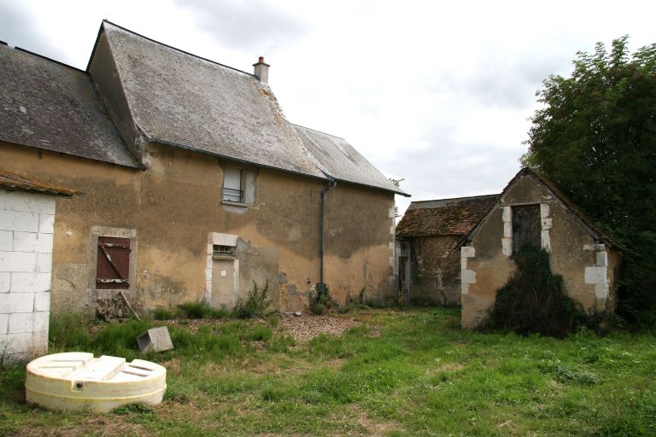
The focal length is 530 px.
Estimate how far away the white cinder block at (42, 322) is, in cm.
735.9
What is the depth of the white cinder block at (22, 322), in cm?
714.1
